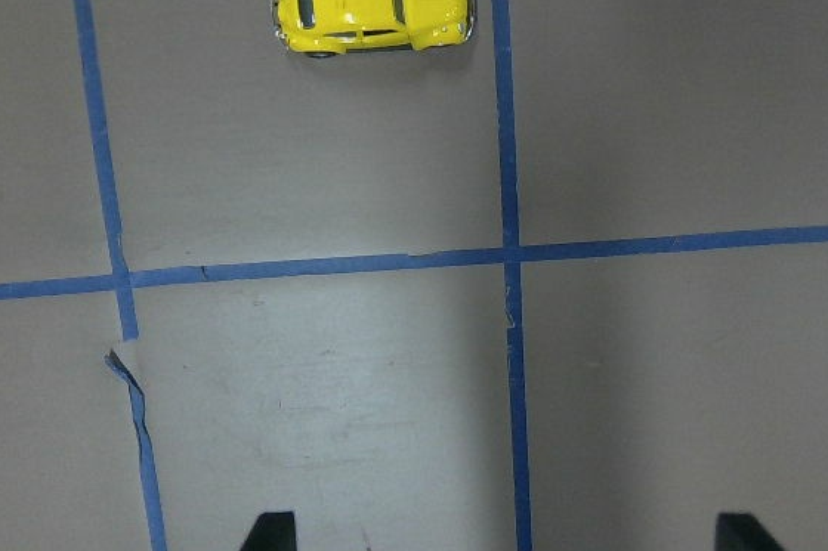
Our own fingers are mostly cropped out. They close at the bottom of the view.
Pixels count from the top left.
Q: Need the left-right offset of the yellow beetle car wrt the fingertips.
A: 77 mm to the left
